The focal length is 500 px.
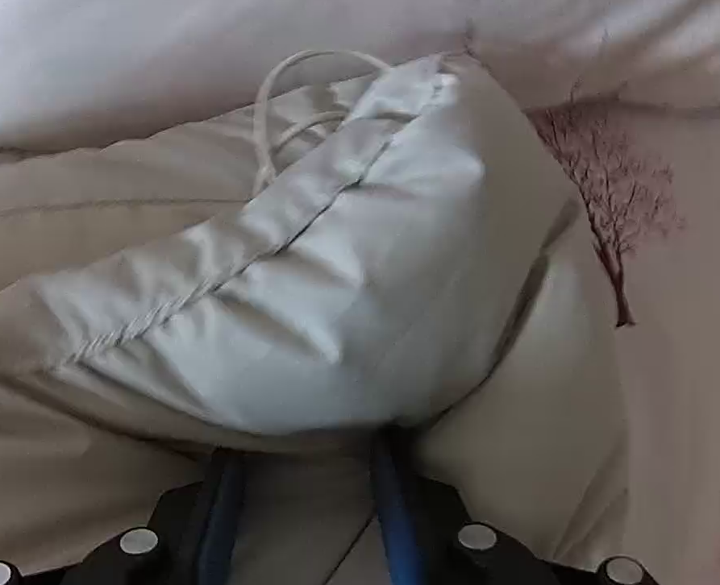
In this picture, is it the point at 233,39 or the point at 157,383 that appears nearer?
the point at 157,383

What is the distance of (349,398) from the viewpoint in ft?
0.337

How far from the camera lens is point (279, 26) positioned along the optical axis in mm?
145

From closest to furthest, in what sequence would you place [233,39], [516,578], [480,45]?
[516,578], [233,39], [480,45]

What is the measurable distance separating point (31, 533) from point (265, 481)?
0.058 m

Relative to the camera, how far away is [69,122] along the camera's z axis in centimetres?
15.7

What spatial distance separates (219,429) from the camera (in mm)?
103

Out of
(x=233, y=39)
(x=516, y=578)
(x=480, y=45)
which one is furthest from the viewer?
(x=480, y=45)

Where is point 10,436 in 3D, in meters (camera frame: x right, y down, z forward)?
(-0.079, 0.032, 0.088)

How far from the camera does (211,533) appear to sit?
76 mm

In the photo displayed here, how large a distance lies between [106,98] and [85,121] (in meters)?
0.014

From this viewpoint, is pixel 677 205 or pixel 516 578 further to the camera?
pixel 677 205

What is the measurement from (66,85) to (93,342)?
0.109 meters

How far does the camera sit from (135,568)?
0.061 m

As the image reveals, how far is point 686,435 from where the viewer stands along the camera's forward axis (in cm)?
13.4

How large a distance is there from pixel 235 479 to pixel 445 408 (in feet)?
0.165

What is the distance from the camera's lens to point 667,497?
126 mm

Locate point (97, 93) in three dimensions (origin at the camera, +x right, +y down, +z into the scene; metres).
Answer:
(-0.092, -0.074, 0.151)

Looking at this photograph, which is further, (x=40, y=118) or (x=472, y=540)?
(x=40, y=118)

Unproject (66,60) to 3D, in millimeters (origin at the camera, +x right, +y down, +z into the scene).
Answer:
(-99, -83, 137)

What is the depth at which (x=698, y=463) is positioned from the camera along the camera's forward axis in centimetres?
13.0

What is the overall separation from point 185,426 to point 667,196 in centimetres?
19.7
